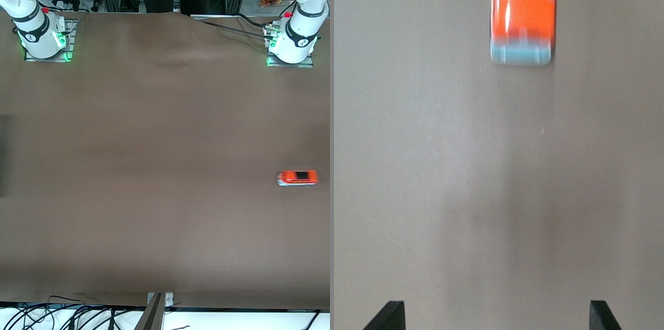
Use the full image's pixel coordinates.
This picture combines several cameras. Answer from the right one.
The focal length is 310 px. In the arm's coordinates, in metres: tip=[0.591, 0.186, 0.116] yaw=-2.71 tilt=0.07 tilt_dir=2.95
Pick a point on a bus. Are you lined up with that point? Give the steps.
Bus: pixel (523, 26)
Going straight down, the gripper lands at: (498, 240)
Gap right in the image ≈ 0.026 m
Gap up in the image ≈ 0.175 m
Image right, in the arm's axes = (cos(yaw), sin(yaw)) = (cos(-2.71), sin(-2.71)) = (-0.908, -0.418)
Image up, in the arm's axes = (-sin(yaw), cos(yaw)) = (0.418, -0.908)
Move = gap right · image right + gap up · image up = 0.026 · (-0.908, -0.418) + 0.175 · (0.418, -0.908) = (0.050, -0.170) m
New position = tip + move = (0.591, 0.186) + (0.050, -0.170) = (0.641, 0.016) m
Length of the move = √(0.050² + (-0.170)²) = 0.177 m
Lined up (within 0.02 m)? 0.177 ≥ 0.02, so no
